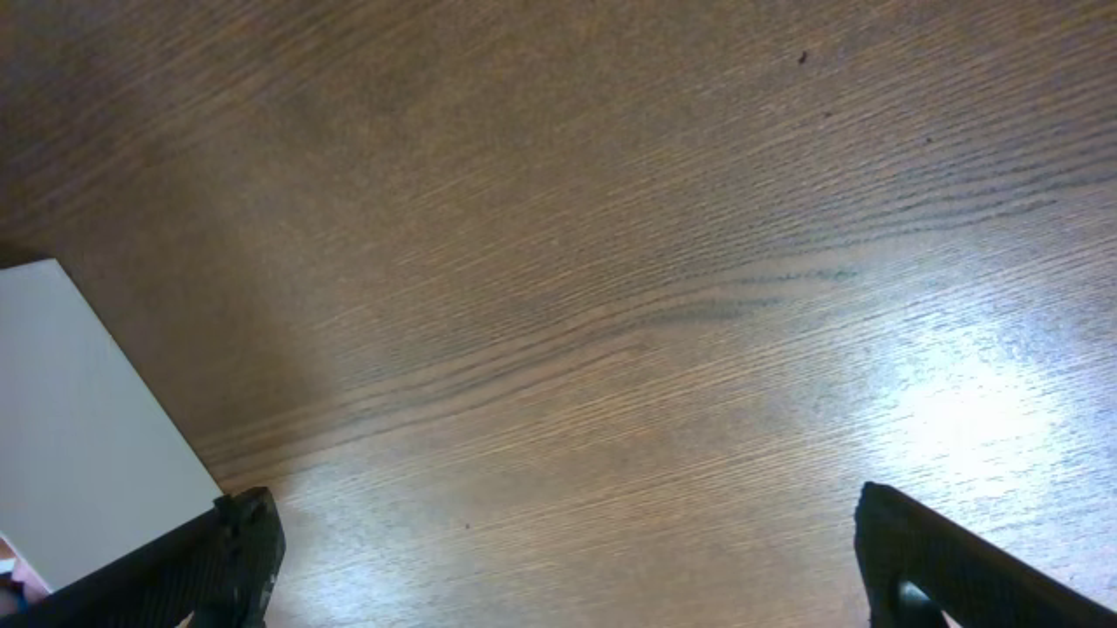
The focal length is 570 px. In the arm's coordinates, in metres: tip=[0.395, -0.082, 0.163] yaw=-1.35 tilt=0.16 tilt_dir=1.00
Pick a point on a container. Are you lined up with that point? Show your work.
Container: at (70, 419)
Going straight down, the gripper lands at: (599, 273)
Gap right in the image ≈ -0.251 m
Gap up in the image ≈ -0.072 m
Image right, in the arm's axes = (cos(yaw), sin(yaw)) = (cos(-1.35), sin(-1.35)) = (0.219, -0.976)
Image up, in the arm's axes = (-sin(yaw), cos(yaw)) = (0.976, 0.219)
Move = gap right × image right + gap up × image up = -0.251 × (0.219, -0.976) + (-0.072) × (0.976, 0.219) = (-0.125, 0.229) m
Goal = tip + move = (0.395, -0.082) + (-0.125, 0.229) = (0.270, 0.147) m
Length of the move = √((-0.125)² + 0.229²) = 0.261 m
Lined up (within 0.02 m)? 0.261 ≥ 0.02, so no
